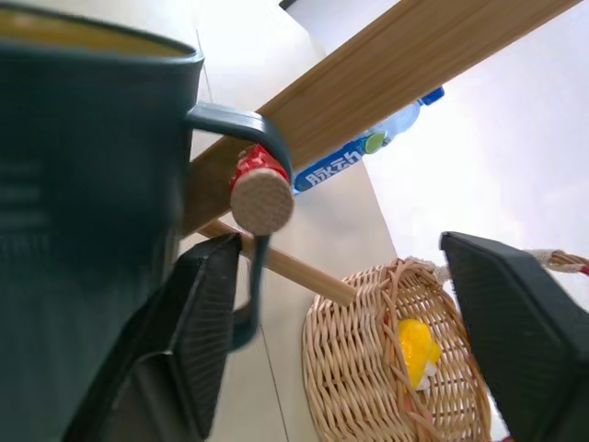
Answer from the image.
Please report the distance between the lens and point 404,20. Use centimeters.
8.5cm.

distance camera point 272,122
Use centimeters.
10.4cm.

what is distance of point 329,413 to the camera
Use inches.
10.6in.

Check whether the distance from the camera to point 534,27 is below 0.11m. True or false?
True.

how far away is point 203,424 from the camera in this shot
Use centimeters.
7.1cm.

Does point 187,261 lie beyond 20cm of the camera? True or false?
False.

